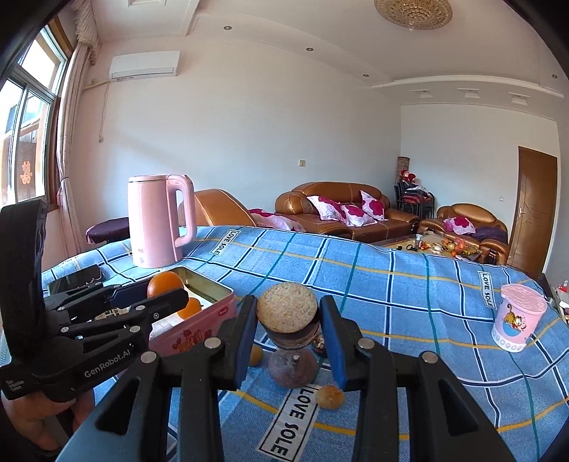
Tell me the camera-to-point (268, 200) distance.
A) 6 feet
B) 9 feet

B) 9 feet

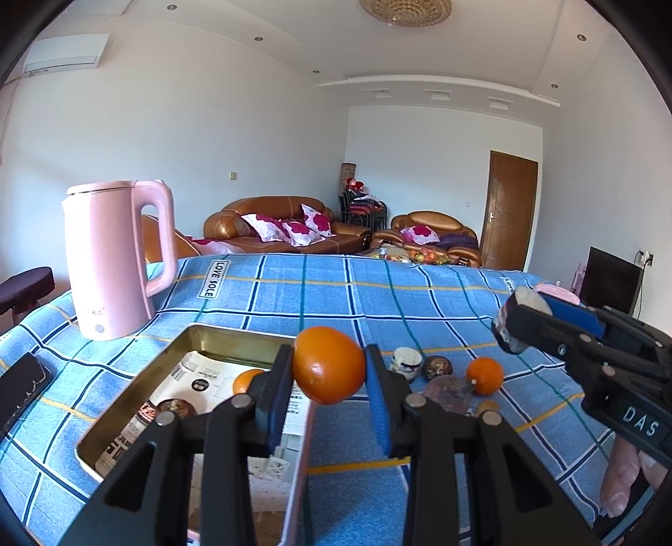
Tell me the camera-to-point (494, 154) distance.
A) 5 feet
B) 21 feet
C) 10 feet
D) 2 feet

C) 10 feet

